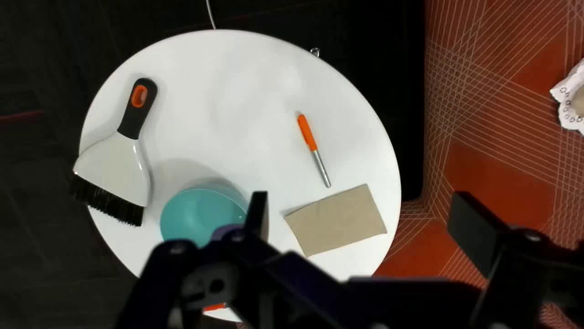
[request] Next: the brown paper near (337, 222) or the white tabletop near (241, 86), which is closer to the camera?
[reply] white tabletop
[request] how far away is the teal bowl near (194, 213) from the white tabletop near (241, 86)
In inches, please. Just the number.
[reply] 10.4
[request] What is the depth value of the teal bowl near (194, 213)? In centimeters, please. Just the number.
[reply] 64.1
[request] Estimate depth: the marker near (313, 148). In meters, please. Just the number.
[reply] 0.571
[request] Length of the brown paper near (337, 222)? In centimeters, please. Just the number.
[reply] 16.6
